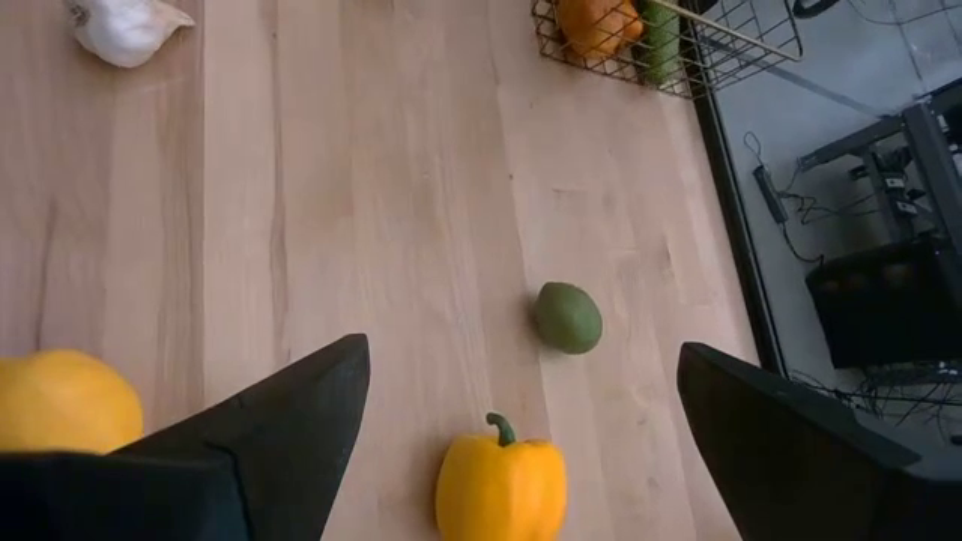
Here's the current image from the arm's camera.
Q: Do you disagree or agree: the gripper isn't to the right of the green fruit @ <565, 308> in the wrist camera image.
1. agree
2. disagree
A: 1
Q: If a detector's box slid from the yellow pepper @ <502, 487> onto the garlic bulb @ <122, 27> by mistake, did it slide right or left?
1. left
2. right
A: 1
Q: With pixel x growing to the right, is the x of the green fruit @ <565, 308> minus the x of the garlic bulb @ <122, 27> positive or negative?
1. negative
2. positive
A: 2
Q: With pixel rows counted downward from the top edge, which has the larger row number, the yellow pepper @ <502, 487> or the garlic bulb @ <122, 27>?
1. the yellow pepper
2. the garlic bulb
A: 1
